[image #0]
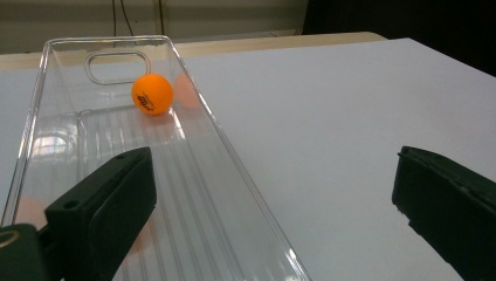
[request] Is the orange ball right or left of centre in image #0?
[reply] left
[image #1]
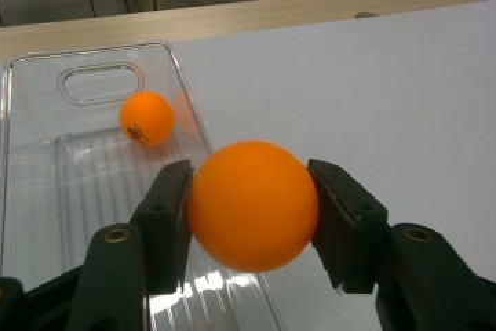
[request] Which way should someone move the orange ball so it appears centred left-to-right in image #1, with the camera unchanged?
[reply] right
